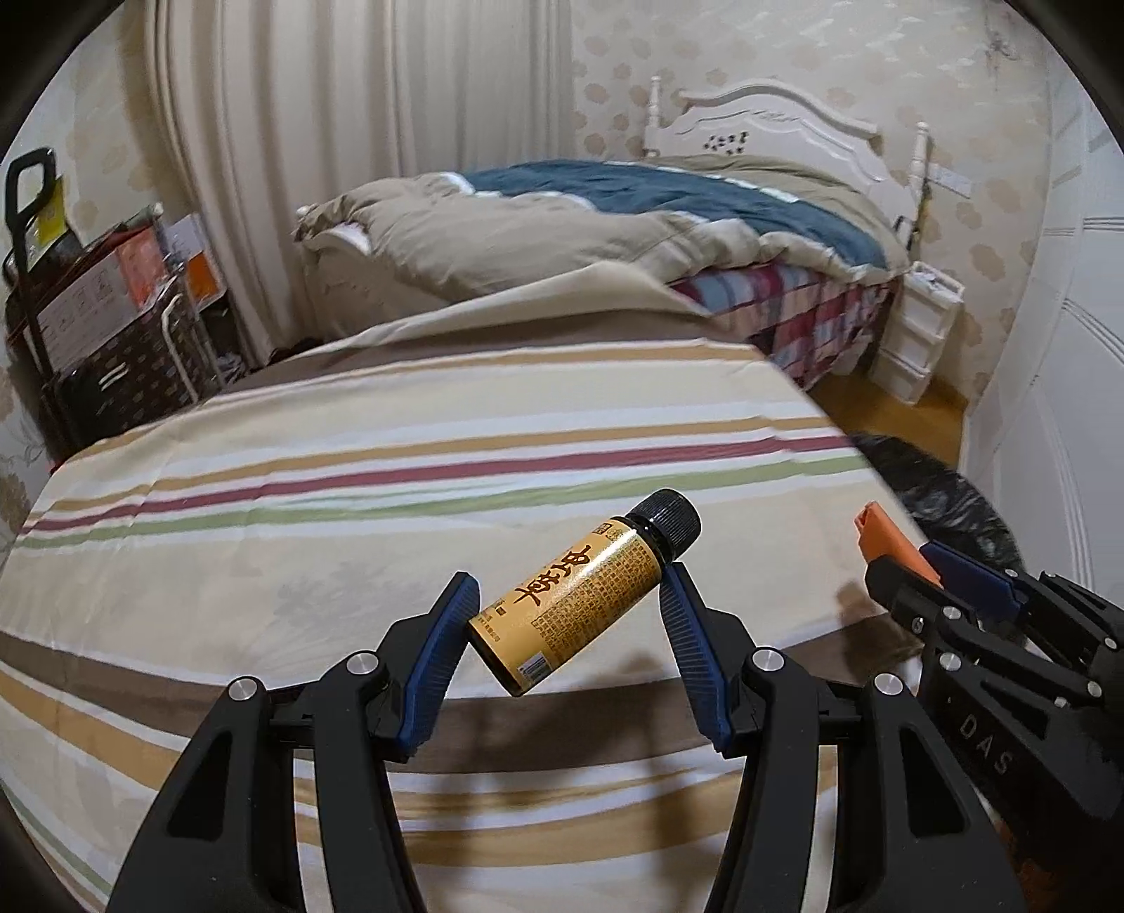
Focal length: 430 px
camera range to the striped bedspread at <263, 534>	18.5 cm
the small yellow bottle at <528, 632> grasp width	2.1 cm
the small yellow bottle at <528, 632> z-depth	9.4 cm
